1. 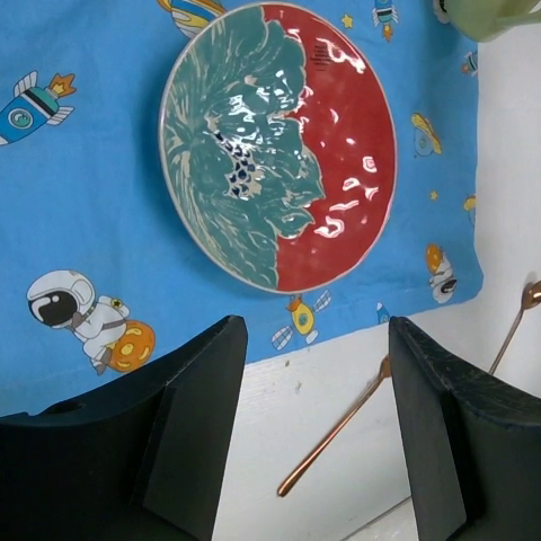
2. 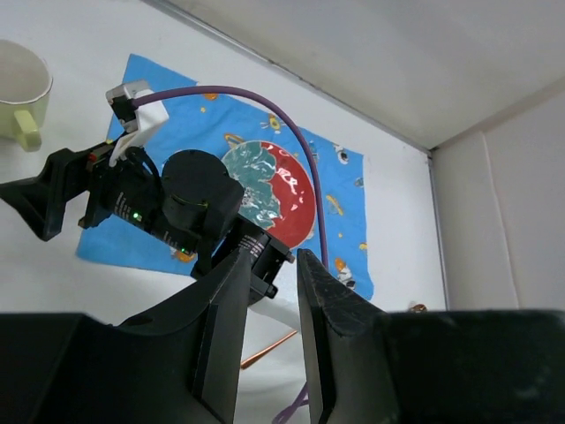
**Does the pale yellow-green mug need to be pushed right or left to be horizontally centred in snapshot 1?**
left

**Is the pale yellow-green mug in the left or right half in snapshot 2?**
left

